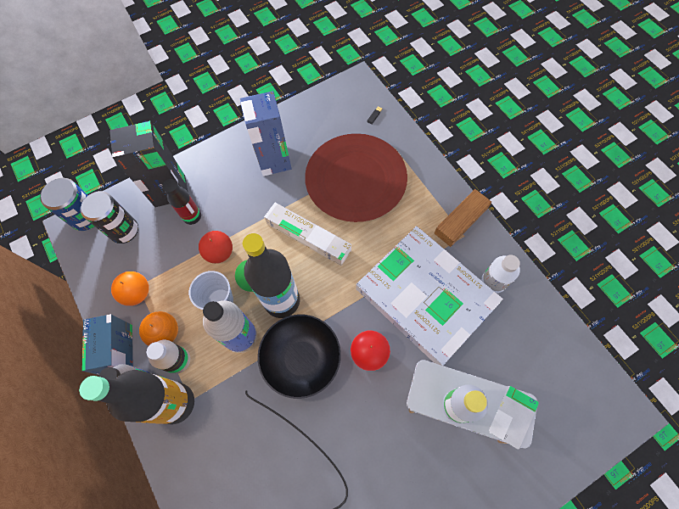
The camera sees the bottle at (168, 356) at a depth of 81 cm.
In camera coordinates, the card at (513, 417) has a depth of 75 cm.
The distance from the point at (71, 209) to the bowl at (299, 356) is 55 cm.
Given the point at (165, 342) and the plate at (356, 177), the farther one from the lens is the plate at (356, 177).
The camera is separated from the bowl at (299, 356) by 89 cm.
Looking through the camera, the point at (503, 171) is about 180 cm away.
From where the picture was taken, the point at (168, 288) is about 95 cm away.
